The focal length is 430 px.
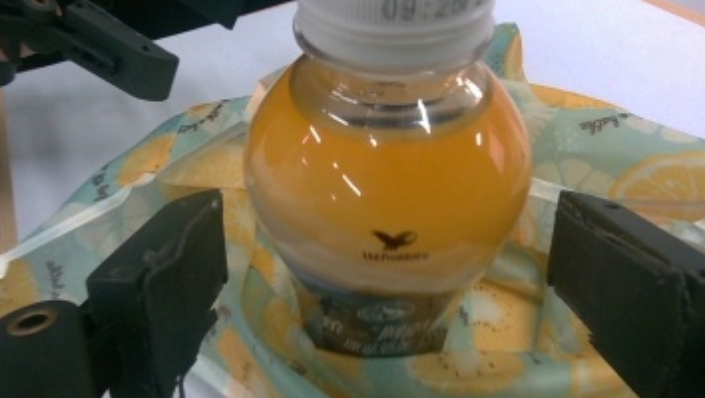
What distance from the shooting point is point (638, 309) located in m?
0.072

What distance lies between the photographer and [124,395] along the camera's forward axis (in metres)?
0.065

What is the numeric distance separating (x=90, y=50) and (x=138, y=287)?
0.126m

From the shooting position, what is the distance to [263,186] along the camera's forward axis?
0.082 m

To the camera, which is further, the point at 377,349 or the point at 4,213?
the point at 4,213

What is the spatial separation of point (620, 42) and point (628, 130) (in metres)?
0.217

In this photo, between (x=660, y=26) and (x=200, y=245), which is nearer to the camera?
(x=200, y=245)

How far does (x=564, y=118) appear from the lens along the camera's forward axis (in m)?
0.181

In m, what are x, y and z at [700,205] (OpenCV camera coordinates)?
(0.128, 0.003, 0.159)

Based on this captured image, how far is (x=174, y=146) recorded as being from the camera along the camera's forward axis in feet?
0.704

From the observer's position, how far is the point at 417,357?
120 mm

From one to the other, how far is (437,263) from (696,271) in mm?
39

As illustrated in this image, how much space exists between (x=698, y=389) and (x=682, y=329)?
1.1cm

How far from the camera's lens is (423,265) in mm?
78

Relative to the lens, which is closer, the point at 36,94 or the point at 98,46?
the point at 98,46

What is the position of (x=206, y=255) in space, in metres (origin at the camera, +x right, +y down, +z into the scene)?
(-0.028, 0.011, 0.082)

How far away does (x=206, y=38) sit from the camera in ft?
1.156

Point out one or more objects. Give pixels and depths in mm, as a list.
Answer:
- bottle (391, 182): 72 mm
